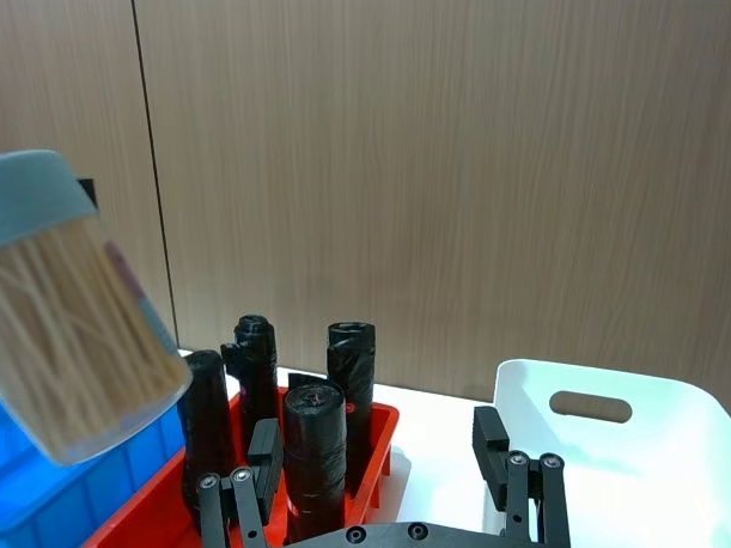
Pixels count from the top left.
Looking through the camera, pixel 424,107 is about 52.5cm away.
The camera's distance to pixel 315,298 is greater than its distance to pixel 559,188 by 14.4cm.
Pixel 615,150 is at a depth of 47.0cm.
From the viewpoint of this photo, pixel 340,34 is 53.2cm away.
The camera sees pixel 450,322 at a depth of 59.2cm.
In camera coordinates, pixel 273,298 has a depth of 66.3cm.
